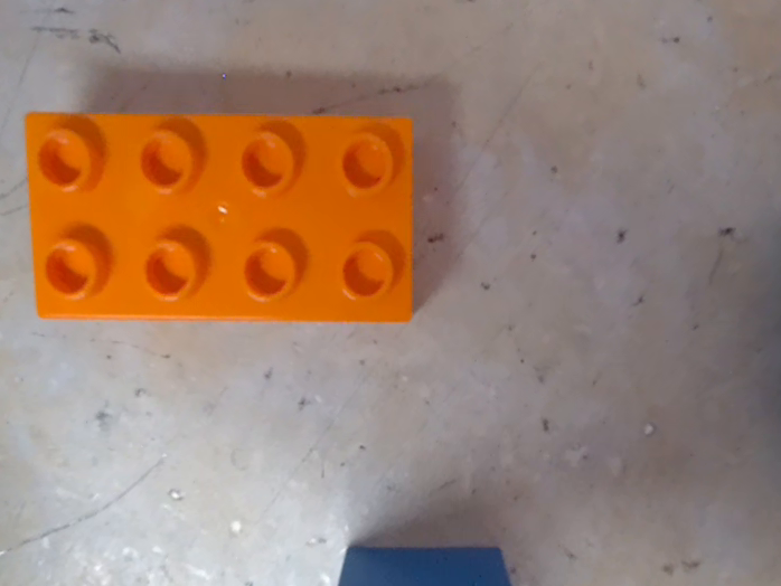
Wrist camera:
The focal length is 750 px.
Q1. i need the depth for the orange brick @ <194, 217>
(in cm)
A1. 12.6

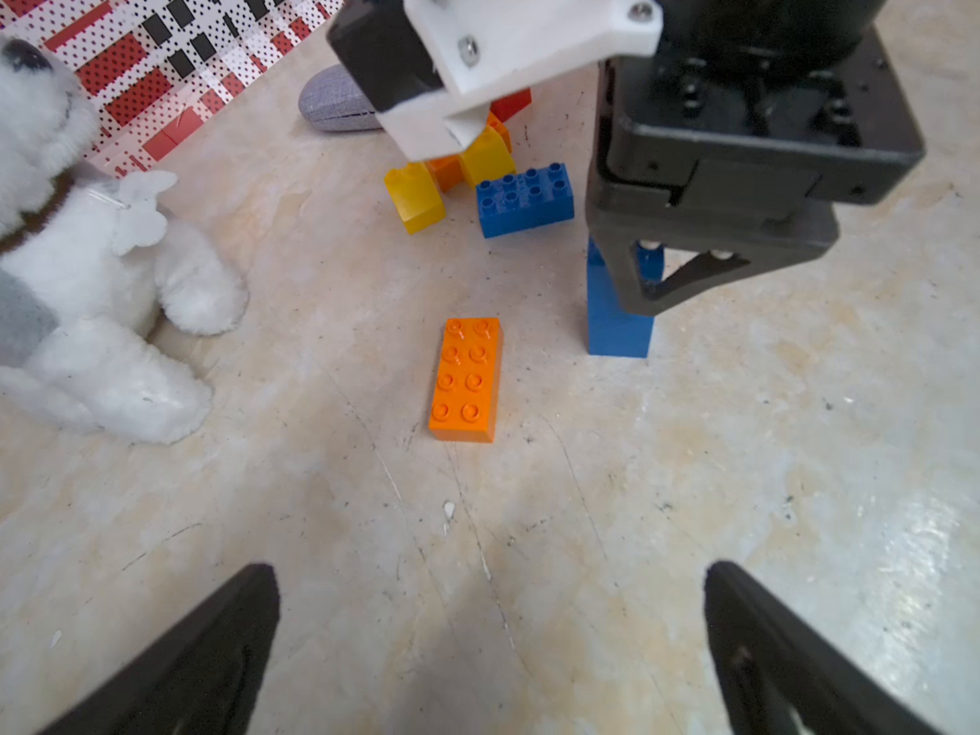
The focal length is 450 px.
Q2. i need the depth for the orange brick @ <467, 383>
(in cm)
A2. 23.9

